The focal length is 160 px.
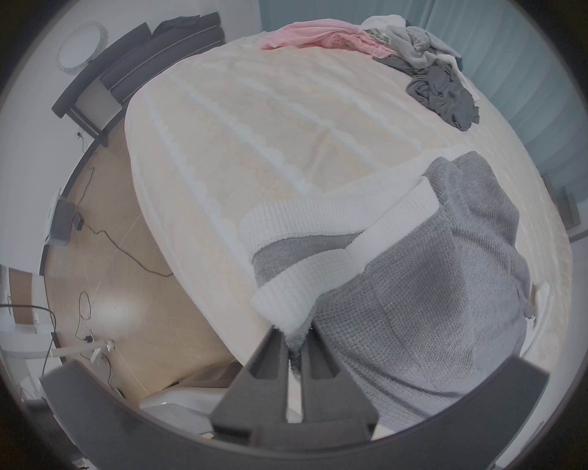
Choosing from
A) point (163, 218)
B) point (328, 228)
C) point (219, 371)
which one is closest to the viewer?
point (328, 228)

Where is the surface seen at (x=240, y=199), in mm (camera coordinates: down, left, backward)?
(-32, 47, -137)

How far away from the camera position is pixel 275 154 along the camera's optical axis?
0.478ft

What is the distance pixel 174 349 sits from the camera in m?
0.477

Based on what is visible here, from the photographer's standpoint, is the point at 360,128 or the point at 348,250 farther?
the point at 360,128

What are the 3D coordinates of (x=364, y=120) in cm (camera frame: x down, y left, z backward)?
(-14.3, -9.0, -16.1)

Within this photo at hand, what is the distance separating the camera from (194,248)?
0.445 ft

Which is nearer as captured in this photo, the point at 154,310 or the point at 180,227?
the point at 180,227

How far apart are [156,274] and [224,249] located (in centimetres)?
70.0

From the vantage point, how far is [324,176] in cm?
14.0

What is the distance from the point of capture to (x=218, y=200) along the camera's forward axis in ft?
0.455

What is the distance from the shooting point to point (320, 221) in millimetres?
125

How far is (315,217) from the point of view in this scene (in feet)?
0.406

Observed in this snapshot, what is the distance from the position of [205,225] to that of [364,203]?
0.488 ft

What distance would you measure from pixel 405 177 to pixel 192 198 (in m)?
0.217

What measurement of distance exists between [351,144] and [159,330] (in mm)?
883

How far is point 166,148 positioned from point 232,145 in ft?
0.358

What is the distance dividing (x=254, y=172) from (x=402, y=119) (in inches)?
8.63

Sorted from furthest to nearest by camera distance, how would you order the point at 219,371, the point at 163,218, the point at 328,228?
1. the point at 219,371
2. the point at 163,218
3. the point at 328,228

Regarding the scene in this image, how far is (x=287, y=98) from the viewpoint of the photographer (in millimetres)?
172

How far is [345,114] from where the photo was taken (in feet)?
0.534

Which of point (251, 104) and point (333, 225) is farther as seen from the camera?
point (251, 104)

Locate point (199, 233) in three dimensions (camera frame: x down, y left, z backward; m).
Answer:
(-0.001, 0.087, -0.136)
